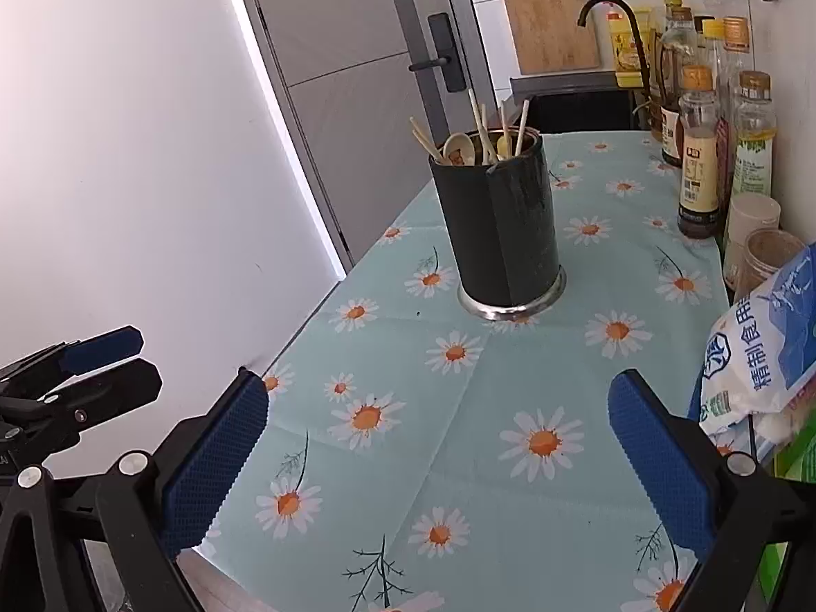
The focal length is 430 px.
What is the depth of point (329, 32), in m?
1.421
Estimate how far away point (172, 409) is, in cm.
130.0
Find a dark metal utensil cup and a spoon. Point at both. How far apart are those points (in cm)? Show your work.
Dark metal utensil cup: at (500, 219), depth ≈ 37.2 cm
Spoon: at (457, 150), depth ≈ 43.1 cm
Difference across the image ≈ 8.5 cm
Depth difference = 43.1 - 37.2 = 5.9 cm
Total distance = √(difference across the image² + depth difference²) = √(8.5² + 5.9²) = 10.3 cm
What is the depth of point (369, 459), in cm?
32.0
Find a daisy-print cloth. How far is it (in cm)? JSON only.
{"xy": [438, 497], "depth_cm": 27.8}
